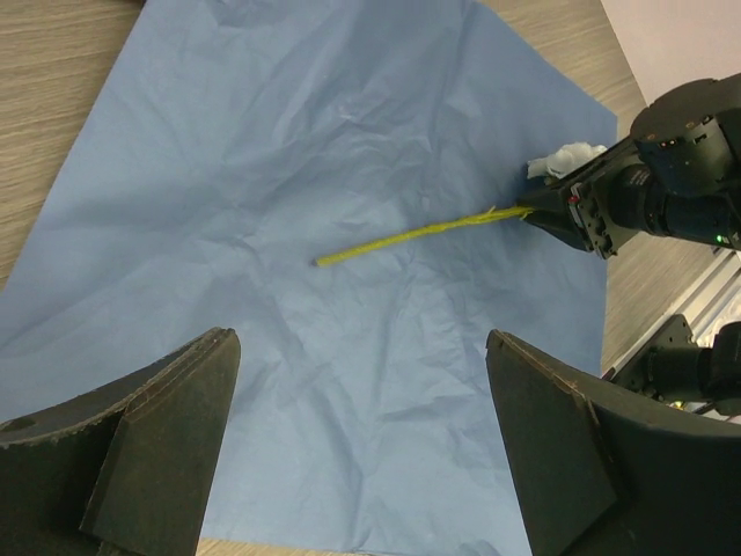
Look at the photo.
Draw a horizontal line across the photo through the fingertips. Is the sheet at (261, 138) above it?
Yes.
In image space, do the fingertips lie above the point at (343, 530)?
Yes.
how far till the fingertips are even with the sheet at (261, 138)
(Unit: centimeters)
Around 23.7 cm.
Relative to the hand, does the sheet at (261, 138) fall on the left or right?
Left.
